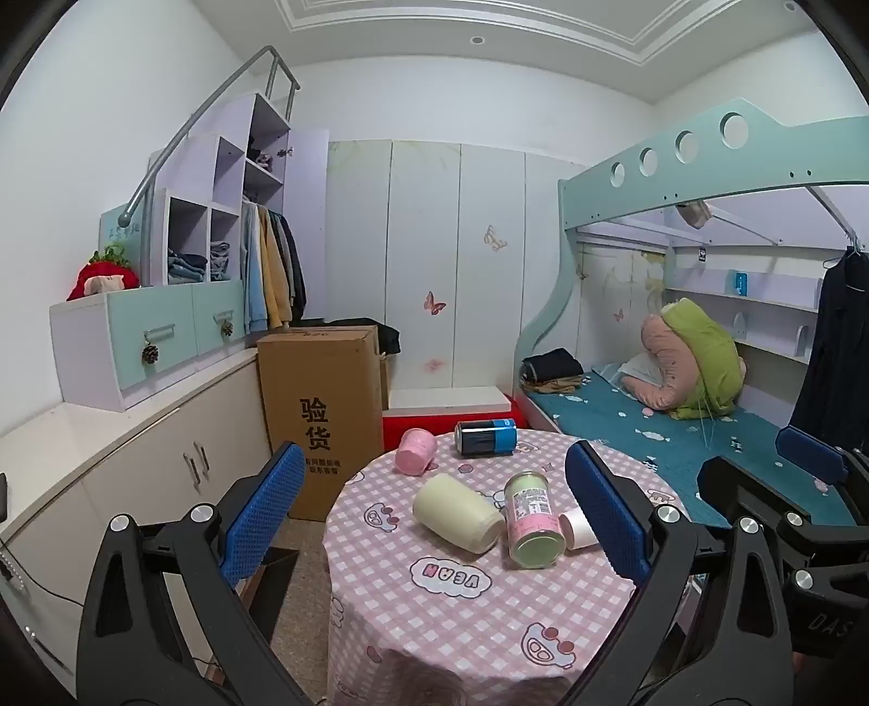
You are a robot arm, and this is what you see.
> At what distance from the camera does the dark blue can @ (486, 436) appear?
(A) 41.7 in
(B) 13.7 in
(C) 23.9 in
C
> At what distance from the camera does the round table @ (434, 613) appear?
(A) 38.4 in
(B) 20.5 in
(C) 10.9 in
C
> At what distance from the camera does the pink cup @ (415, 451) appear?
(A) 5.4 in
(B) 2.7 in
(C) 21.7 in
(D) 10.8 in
C
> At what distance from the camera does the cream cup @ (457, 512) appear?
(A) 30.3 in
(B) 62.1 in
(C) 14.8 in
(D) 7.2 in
C
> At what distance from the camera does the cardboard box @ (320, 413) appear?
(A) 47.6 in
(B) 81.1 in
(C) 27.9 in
A
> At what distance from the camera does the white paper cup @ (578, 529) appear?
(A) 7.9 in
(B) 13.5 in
B
